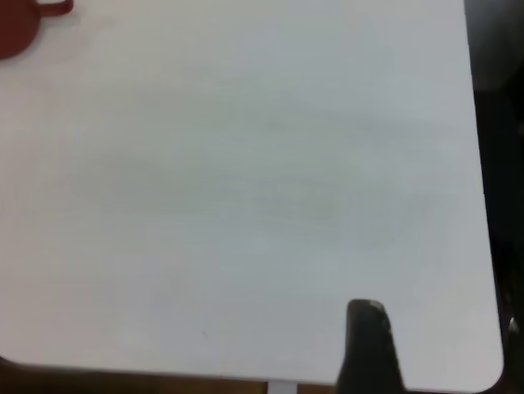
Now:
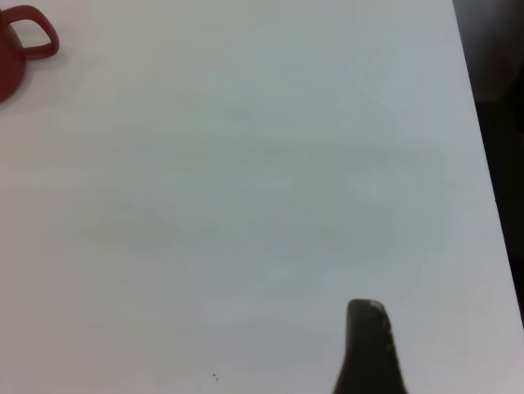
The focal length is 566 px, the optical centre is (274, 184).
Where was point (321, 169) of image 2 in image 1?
[319, 145]
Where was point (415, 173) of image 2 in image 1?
[409, 156]
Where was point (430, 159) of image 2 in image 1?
[425, 143]
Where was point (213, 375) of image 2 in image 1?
[203, 331]
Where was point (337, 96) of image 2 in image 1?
[340, 75]
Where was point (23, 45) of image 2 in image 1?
[39, 1]
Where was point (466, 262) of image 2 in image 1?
[449, 245]
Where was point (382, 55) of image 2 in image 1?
[388, 38]
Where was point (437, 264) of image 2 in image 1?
[422, 244]
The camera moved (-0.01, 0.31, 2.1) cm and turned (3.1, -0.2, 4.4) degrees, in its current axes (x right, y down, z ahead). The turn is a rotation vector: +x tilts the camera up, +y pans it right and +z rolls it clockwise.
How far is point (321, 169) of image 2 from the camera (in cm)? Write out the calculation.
Same point in image 1: (319, 145)
Lens distortion: small
With the camera's turn undone = (319, 145) rotated by (-3.1, 0.2, -4.4) degrees = (319, 172)
Disparity in y = 172 - 169 = 3 px, too small to triangulate
Depth ≈ 52.2 cm
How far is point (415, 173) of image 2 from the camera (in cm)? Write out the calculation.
Same point in image 1: (409, 156)
Lens distortion: small
With the camera's turn undone = (409, 156) rotated by (-3.1, 0.2, -4.4) degrees = (409, 176)
Disparity in x = 409 - 415 = -6 px, too small to triangulate
Depth ≈ 52.3 cm
